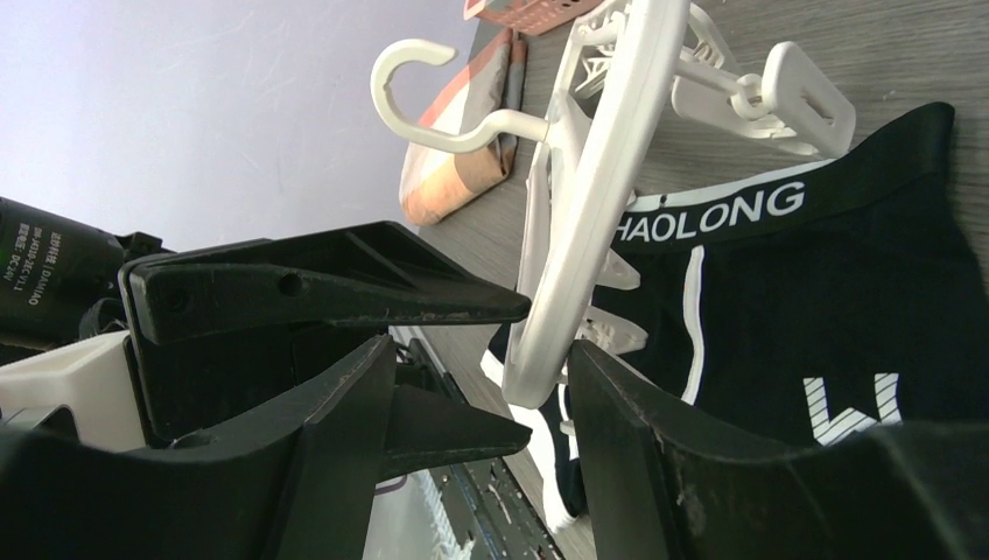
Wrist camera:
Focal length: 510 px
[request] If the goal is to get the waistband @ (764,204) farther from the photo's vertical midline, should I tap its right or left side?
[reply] Left
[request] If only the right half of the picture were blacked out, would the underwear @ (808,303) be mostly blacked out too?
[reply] Yes
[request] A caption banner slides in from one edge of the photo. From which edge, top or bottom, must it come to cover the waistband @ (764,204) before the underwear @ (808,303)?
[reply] Top
